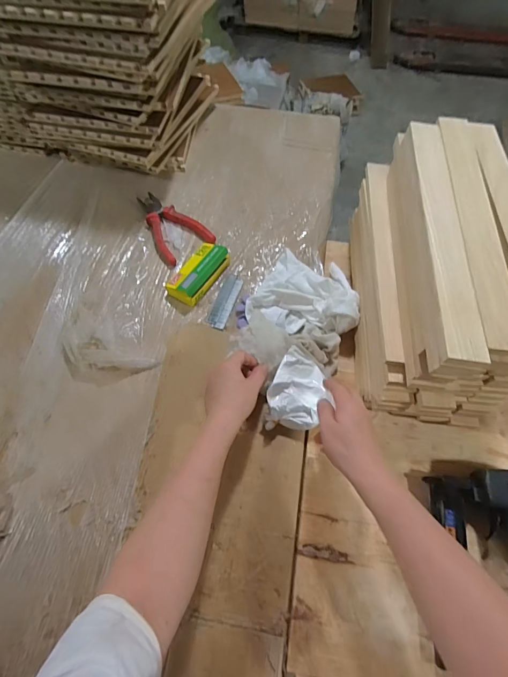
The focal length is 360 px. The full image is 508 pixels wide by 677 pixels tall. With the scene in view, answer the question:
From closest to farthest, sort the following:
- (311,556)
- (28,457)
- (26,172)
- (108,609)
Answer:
(108,609) < (311,556) < (28,457) < (26,172)

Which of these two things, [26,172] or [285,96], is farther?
[285,96]

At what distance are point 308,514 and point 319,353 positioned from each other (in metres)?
0.232

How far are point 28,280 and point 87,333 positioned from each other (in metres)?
0.175

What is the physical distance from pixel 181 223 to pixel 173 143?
8.69 inches

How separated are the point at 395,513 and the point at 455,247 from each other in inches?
11.38

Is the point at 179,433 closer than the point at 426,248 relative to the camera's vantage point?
No

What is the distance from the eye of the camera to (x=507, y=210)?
0.446 metres

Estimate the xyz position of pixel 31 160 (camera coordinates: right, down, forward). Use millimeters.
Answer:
(-514, -412, 834)

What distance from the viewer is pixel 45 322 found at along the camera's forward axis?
62.0cm

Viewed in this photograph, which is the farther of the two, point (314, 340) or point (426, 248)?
point (314, 340)

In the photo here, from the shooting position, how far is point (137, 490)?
0.501 meters

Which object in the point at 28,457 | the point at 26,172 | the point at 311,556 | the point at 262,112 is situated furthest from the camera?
the point at 262,112

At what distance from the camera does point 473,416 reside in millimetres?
513

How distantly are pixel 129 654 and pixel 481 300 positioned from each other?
43.5 cm

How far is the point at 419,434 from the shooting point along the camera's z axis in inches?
21.47

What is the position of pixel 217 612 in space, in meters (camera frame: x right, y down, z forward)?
(-0.045, 0.333, 0.437)

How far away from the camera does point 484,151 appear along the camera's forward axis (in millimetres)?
487

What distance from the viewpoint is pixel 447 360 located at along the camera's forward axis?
0.342m

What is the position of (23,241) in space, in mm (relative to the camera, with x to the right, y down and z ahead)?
(-448, -188, 699)

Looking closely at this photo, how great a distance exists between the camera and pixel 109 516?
1.590 ft

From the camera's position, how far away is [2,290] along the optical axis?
0.649 meters

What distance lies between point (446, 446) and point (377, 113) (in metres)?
2.555
